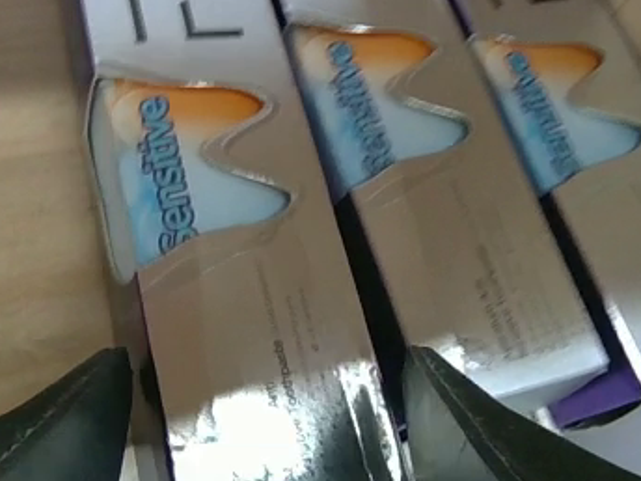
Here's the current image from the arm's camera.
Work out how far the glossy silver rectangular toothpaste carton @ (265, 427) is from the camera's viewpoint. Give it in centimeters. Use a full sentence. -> As far as I can tell, the glossy silver rectangular toothpaste carton @ (265, 427) is 14.2 cm from the camera.
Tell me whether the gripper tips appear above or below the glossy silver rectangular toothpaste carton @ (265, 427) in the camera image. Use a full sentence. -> In the camera image, the gripper tips are above the glossy silver rectangular toothpaste carton @ (265, 427).
